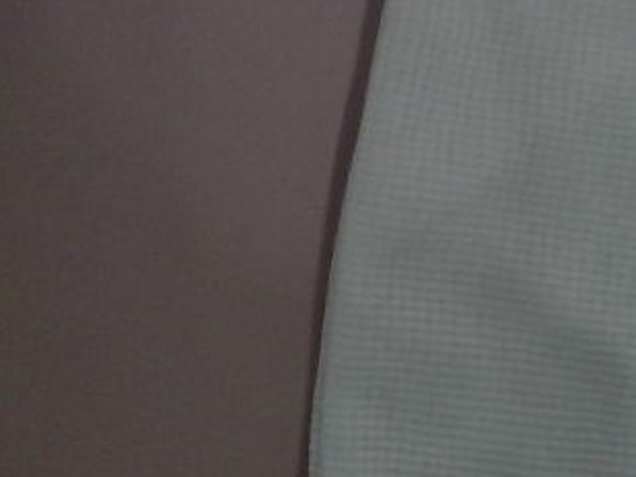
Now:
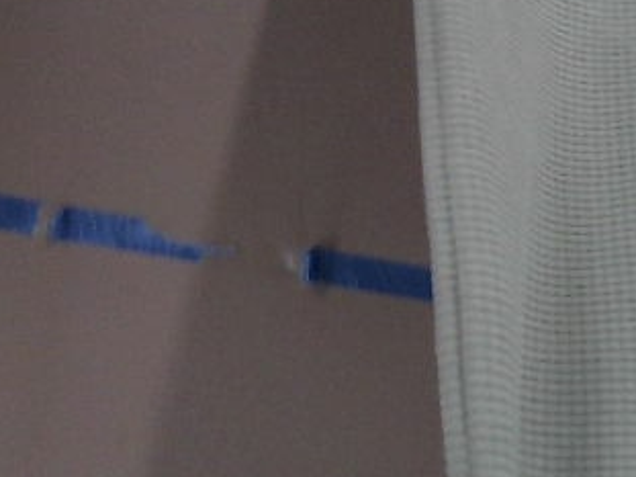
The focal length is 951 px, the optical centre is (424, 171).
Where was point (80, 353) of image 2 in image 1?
out of view
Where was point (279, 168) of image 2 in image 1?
out of view
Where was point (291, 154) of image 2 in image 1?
out of view
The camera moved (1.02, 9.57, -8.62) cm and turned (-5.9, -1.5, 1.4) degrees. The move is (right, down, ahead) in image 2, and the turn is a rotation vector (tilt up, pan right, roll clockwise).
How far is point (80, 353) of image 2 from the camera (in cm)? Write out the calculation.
Same point in image 1: out of view, so can't triangulate
Estimated depth ≈ 26.6 cm
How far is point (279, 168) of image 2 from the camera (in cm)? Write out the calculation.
Same point in image 1: out of view, so can't triangulate
Estimated depth ≈ 26.8 cm
